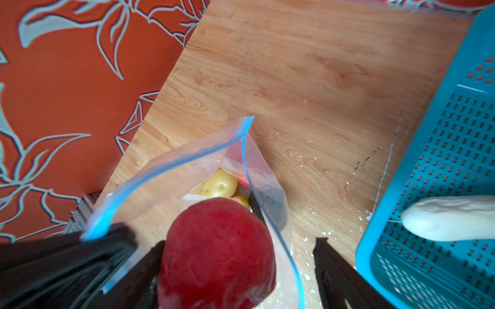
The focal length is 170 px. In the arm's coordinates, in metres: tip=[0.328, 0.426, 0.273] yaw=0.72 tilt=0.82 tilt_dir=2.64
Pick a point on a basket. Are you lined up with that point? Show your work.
Basket: pixel (423, 274)
Spot straight below the gripper: (239, 247)
Offset right in the image ≈ 0.183 m
Offset up in the image ≈ -0.072 m
Image right, in the arm's axes = (cos(yaw), sin(yaw)) = (cos(0.72), sin(0.72)) = (0.752, 0.659)
Image up, in the arm's axes = (-sin(yaw), cos(yaw)) = (-0.659, 0.752)
Move = offset right · image right + offset up · image up = 0.183 · (0.752, 0.659) + (-0.072) · (-0.659, 0.752) = (0.185, 0.066) m
New position = tip + move = (0.328, 0.426) + (0.185, 0.066) = (0.513, 0.492) m
Length of the move = √(0.185² + 0.066²) = 0.196 m
Lined up (within 0.02 m)? 0.196 ≥ 0.02, so no
